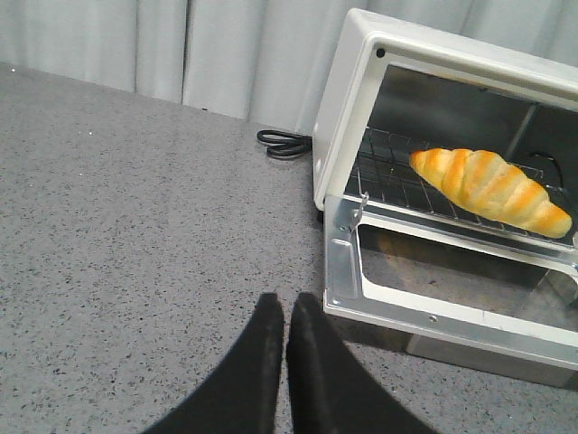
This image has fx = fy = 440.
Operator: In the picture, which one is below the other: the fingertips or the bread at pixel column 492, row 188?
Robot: The fingertips.
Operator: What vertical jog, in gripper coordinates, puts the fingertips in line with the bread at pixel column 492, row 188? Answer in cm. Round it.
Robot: Down 6 cm.
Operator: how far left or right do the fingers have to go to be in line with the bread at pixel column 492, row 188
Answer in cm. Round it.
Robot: Right 19 cm.
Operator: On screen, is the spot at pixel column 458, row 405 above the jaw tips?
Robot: No.
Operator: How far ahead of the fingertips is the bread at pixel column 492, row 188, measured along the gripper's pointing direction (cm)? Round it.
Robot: 28 cm.
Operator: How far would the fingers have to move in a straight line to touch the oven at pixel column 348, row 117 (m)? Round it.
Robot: 0.32 m.
